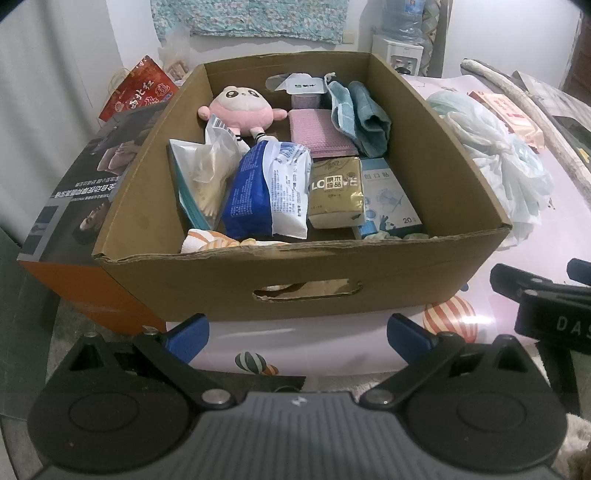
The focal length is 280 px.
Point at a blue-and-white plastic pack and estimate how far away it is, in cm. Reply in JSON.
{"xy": [267, 200], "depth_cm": 25.8}
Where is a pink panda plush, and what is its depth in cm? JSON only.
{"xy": [243, 109], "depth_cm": 33.9}
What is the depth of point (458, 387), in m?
0.056
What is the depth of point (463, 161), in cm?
18.8
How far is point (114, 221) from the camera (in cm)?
16.4
